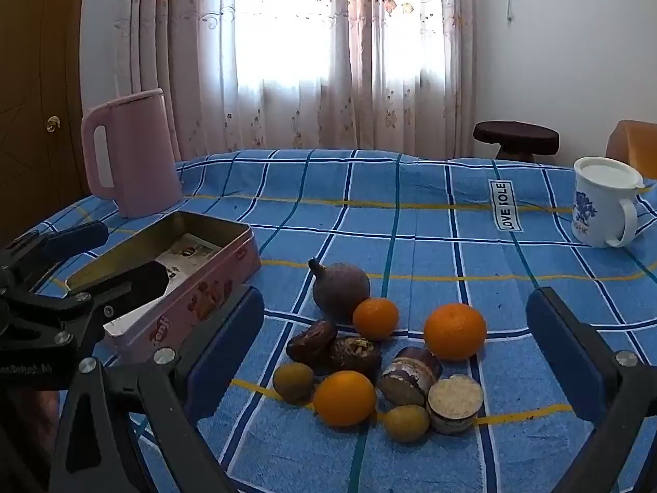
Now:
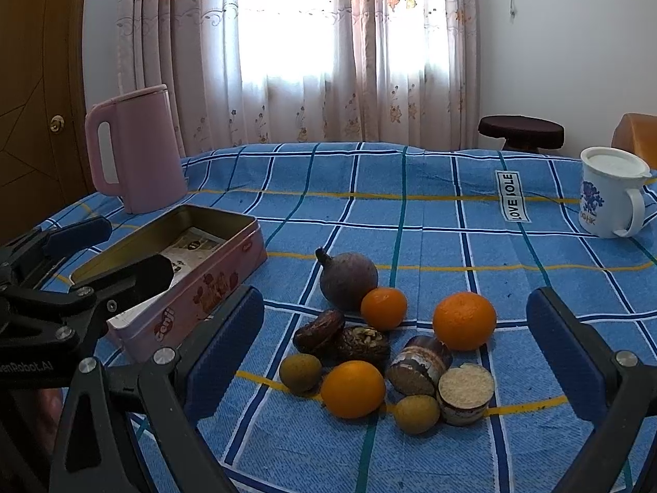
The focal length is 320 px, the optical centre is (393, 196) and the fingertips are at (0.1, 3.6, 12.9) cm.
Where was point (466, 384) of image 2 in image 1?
[455, 395]
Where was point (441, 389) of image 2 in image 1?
[431, 400]
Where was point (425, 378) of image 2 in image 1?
[415, 388]
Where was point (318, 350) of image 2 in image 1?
[311, 359]
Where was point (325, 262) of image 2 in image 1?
[318, 271]
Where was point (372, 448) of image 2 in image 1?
[363, 456]
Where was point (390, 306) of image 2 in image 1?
[382, 317]
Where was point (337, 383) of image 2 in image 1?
[329, 392]
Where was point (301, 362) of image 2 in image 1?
[294, 371]
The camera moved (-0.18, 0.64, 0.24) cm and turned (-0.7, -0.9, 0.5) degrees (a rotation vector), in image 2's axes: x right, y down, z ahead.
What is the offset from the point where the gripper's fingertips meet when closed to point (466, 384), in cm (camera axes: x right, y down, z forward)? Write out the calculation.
In image 1: (455, 395)
Lens distortion: too large to triangulate
Estimated depth: about 15.9 cm
Right of the camera: about 4.2 cm
Down from the camera: about 10.9 cm
From the fingertips = (right, down, depth) - fingertips = (4.2, 10.9, 15.9) - (0.1, 3.6, 12.9) = (4.1, 7.3, 3.0) cm
Is that point where the fingertips would close? no
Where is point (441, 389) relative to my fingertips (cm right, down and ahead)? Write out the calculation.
In image 1: (431, 400)
Lens distortion: too large to triangulate
Estimated depth: about 15.8 cm
Right of the camera: about 2.8 cm
Down from the camera: about 11.1 cm
From the fingertips = (right, down, depth) - fingertips = (2.8, 11.1, 15.8) - (0.1, 3.6, 12.9) = (2.7, 7.5, 2.9) cm
Is that point where the fingertips would close? no
